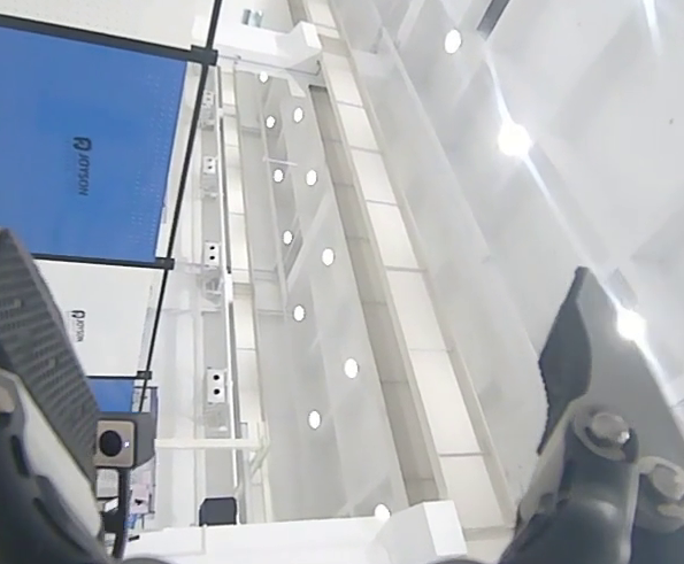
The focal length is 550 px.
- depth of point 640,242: 4.8 m
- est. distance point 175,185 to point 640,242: 3.9 m
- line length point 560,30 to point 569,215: 1.8 m
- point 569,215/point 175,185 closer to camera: Point 175,185
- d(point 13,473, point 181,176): 2.9 m
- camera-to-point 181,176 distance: 2.8 m
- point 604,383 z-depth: 0.1 m
